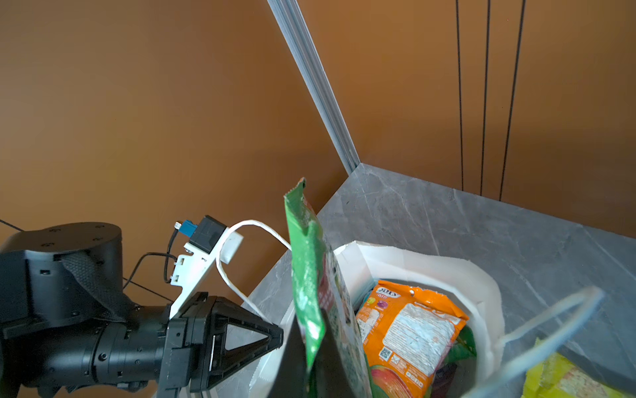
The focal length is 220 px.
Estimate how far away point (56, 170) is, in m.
0.372
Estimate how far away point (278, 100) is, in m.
0.572
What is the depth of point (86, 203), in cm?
40.7
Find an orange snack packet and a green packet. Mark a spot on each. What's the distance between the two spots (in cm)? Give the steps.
Orange snack packet: pixel (411, 322), depth ≈ 26.8 cm
Green packet: pixel (316, 277), depth ≈ 7.4 cm
Difference in the image plane ≈ 17.0 cm
Depth difference = 26.8 - 7.4 = 19.4 cm
Distance = sqrt(difference in the image plane^2 + depth difference^2) = sqrt(17.0^2 + 19.4^2) = 25.8 cm
